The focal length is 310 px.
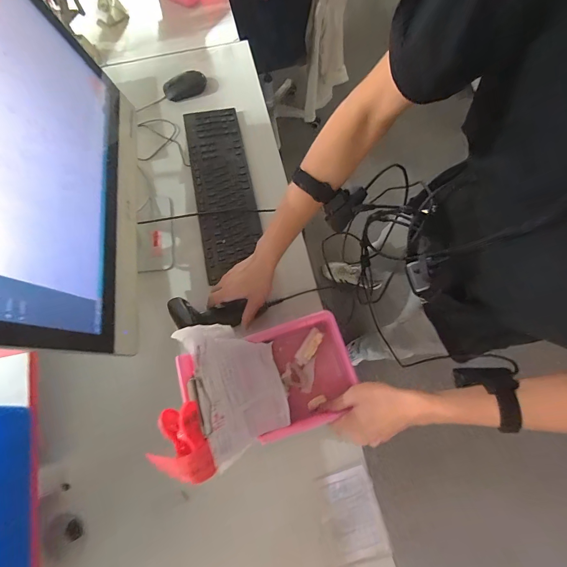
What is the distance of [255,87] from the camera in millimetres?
798

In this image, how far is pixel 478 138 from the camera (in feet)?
1.299

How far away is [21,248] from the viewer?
0.355 meters

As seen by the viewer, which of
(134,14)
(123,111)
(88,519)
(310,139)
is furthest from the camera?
(310,139)

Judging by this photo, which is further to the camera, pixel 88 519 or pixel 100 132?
pixel 100 132

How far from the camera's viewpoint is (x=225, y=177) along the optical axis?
2.239ft

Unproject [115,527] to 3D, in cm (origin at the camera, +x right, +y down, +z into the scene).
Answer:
(-27.0, 39.2, 49.0)

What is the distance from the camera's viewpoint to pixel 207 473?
0.306 metres

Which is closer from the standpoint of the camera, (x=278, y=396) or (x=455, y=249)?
(x=455, y=249)

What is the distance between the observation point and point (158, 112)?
0.773m

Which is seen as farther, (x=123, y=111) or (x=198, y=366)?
(x=123, y=111)

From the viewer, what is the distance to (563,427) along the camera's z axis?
1.112 feet

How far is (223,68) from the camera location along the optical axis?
0.818 meters

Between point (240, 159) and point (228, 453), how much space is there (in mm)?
600

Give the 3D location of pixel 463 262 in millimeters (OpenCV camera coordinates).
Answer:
(254, -30, 429)

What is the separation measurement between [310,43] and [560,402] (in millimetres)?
1476

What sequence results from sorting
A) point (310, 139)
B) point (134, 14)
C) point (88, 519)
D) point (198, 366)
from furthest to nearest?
point (310, 139) > point (134, 14) > point (88, 519) > point (198, 366)

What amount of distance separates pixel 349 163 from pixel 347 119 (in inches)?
2.15

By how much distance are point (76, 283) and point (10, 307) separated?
0.089 m

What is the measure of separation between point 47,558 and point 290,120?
5.950ft

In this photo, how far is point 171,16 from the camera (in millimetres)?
877

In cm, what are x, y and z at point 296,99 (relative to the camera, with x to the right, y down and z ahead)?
(7.3, -105.8, 175.6)

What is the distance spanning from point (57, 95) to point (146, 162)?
0.230m
